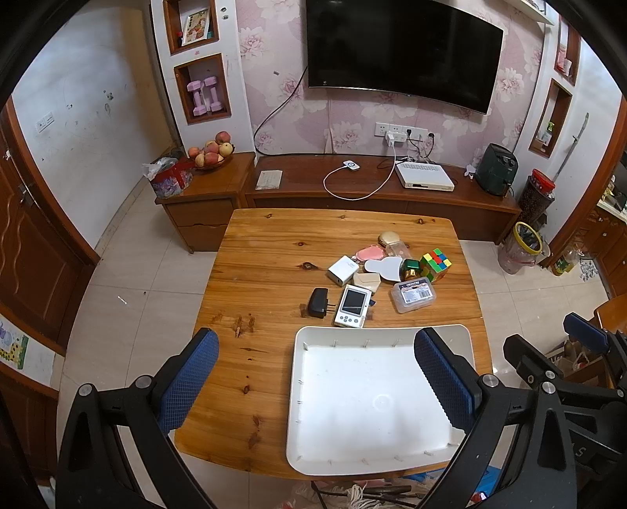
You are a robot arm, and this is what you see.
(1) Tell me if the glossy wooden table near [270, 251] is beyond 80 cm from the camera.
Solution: No
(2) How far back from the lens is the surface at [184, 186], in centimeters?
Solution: 101.4 cm
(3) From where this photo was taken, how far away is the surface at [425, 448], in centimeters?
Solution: 29.6 cm
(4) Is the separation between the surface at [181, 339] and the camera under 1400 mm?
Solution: Yes
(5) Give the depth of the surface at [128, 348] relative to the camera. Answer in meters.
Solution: 0.987 m
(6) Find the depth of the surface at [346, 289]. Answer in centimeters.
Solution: 47.4 cm
